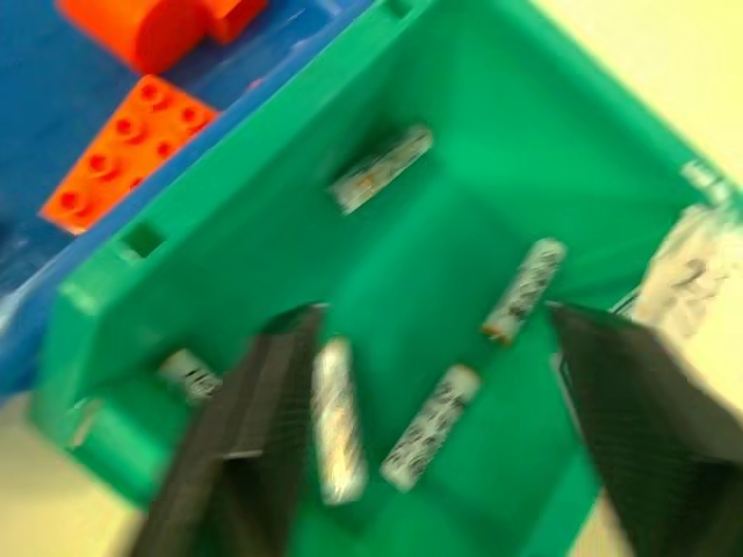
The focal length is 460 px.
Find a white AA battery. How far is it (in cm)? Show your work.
Position in the image: (344, 475)
Edge pixels: (327, 343), (347, 501)
Apparent size = √((347 - 327)² + (501 - 343)²) = 159 px
Actual size ≈ 5.6 cm
Distance from the camera = focal length × actual size / apparent size = 460 × 5.6 / 159 = 16.2 cm
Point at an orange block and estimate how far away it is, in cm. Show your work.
Position in the image: (158, 116)
Edge pixels: (46, 218), (183, 93)
Apparent size = √((183 - 46)² + (218 - 93)²) = 185 px
Actual size ≈ 6.3 cm
Distance from the camera = focal length × actual size / apparent size = 460 × 6.3 / 185 = 15.7 cm
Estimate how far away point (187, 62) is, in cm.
18.2
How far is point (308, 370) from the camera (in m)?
0.079
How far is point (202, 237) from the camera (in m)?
0.104
